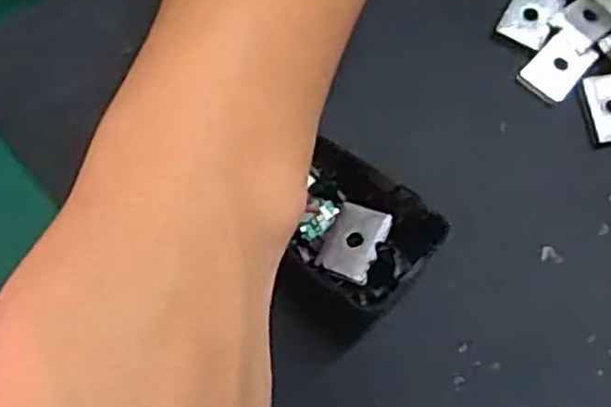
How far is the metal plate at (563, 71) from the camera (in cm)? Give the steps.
Edge pixels: (591, 47), (545, 101)
Real size: about 2.9 cm
Size in pixels = sqrt((591 - 545)^2 + (101 - 47)^2) = 71 px
Focal length: about 740 px
Distance = focal length * real size / size in pixels = 740 * 2.9 / 71 = 30.2 cm
